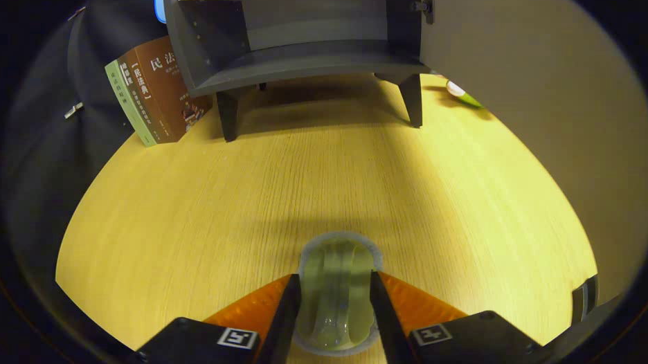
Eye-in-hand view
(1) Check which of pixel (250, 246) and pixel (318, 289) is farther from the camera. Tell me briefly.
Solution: Pixel (250, 246).
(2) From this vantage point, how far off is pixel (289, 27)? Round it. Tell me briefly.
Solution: About 45 cm.
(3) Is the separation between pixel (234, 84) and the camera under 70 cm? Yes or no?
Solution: Yes.
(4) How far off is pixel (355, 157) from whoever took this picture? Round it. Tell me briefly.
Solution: Pixel (355, 157) sits about 32 cm away.
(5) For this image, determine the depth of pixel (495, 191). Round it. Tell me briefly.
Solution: It's about 25 cm away.
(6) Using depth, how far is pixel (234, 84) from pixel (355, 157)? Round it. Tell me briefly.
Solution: About 21 cm.
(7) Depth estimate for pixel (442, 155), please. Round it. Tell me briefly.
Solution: Close to 31 cm.
